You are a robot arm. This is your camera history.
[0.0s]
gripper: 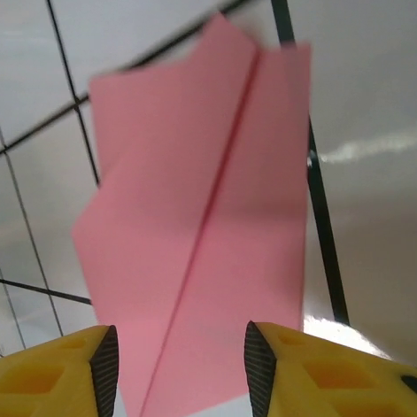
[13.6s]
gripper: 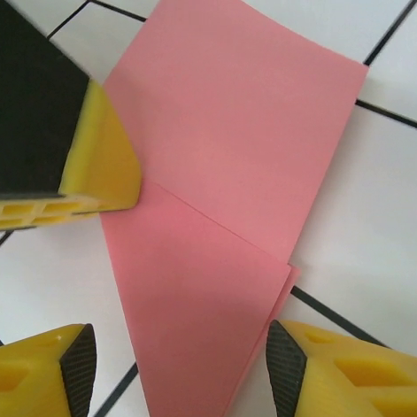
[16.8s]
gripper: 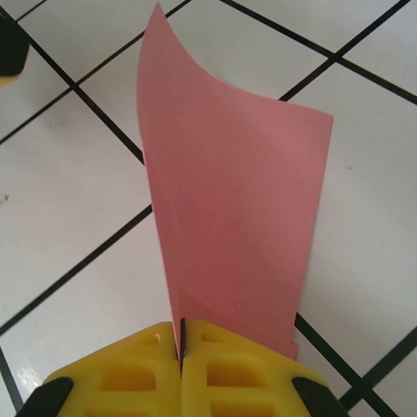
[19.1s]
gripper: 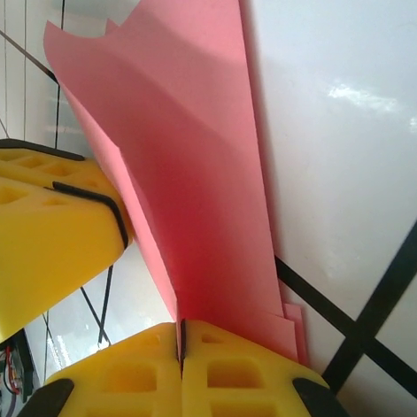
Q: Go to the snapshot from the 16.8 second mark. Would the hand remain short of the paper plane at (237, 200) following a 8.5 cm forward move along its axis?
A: no
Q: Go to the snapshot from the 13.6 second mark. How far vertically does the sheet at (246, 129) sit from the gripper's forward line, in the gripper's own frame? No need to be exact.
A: up by 4 cm
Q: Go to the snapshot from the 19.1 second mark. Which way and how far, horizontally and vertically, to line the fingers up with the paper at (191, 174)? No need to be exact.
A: right by 0 cm, then up by 4 cm
